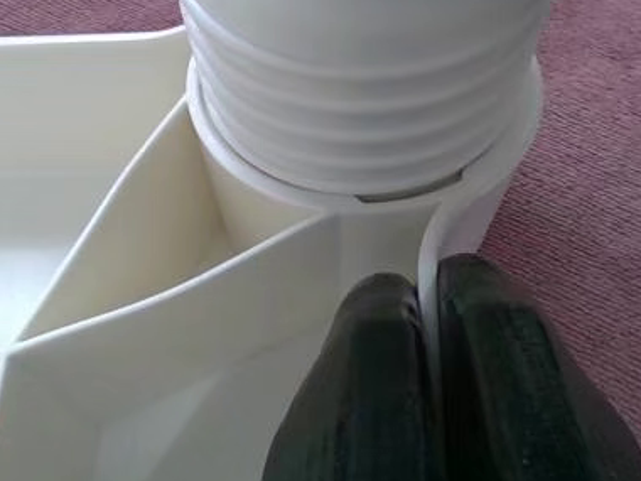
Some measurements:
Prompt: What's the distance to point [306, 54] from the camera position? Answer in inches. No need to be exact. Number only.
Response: 3

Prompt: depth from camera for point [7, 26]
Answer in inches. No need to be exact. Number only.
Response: 8

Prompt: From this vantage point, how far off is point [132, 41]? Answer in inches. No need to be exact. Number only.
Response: 5

